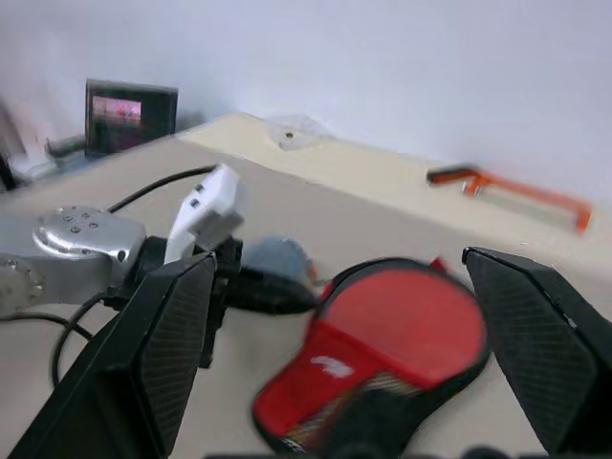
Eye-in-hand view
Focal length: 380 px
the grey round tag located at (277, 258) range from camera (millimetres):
408
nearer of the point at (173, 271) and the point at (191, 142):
point at (173, 271)
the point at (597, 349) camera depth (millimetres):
60
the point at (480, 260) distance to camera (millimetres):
98
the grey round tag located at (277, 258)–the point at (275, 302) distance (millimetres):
103
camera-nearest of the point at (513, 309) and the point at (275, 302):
point at (513, 309)
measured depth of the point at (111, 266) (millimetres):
268
